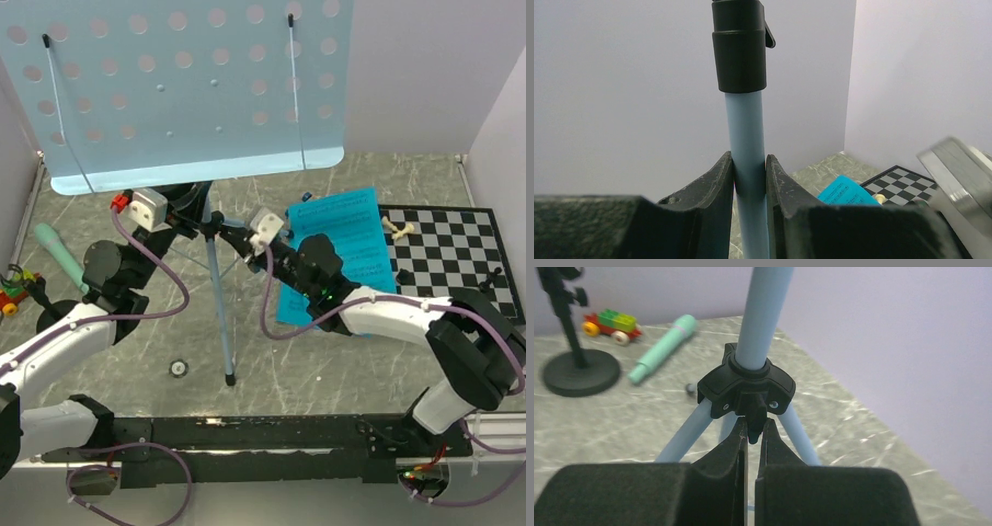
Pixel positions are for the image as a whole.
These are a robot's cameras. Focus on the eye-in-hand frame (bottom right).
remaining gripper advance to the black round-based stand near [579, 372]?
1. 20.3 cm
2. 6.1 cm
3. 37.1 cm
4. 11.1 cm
1

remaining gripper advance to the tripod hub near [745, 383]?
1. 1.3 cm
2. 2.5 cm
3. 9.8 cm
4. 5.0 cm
1

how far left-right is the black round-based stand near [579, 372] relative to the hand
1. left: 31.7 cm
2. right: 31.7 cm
1

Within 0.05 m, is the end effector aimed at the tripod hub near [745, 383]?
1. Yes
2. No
1

